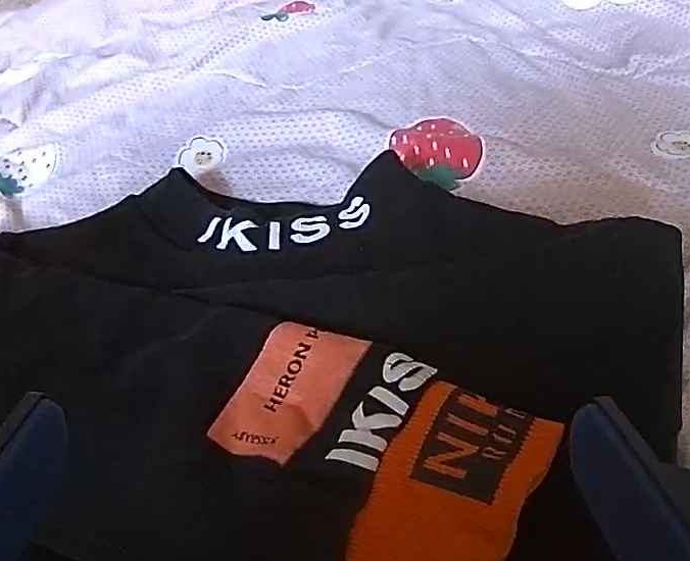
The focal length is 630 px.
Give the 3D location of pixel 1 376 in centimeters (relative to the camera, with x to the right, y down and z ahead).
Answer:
(-16.5, 5.0, 26.9)

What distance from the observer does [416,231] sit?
0.983ft

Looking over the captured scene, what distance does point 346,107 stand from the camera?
40.9 cm

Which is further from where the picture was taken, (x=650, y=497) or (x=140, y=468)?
(x=140, y=468)

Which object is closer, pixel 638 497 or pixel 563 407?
pixel 638 497

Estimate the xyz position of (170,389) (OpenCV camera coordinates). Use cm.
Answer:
(-7.2, 4.6, 25.1)

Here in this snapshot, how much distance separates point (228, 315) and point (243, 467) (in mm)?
77

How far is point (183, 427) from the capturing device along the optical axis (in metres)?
0.237

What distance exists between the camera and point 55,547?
211 mm

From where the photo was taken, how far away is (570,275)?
0.249 metres

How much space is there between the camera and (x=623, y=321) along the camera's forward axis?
225mm

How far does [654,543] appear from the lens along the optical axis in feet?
0.258

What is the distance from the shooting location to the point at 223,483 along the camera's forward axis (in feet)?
0.709

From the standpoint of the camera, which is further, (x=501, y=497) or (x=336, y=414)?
(x=336, y=414)

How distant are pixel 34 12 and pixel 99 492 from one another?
0.619m

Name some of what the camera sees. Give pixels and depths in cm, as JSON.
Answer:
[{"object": "orange cuff", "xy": [447, 509], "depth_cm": 19.3}]

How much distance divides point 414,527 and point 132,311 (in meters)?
0.169

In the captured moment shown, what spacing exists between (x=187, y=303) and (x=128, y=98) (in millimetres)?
271
